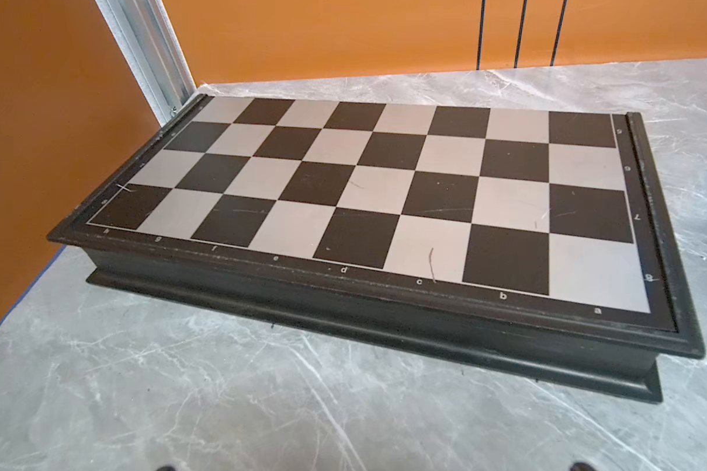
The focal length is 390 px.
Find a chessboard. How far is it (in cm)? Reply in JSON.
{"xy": [482, 212], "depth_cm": 19.5}
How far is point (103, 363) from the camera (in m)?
0.21
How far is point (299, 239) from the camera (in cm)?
19.6
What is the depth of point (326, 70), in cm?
42.7
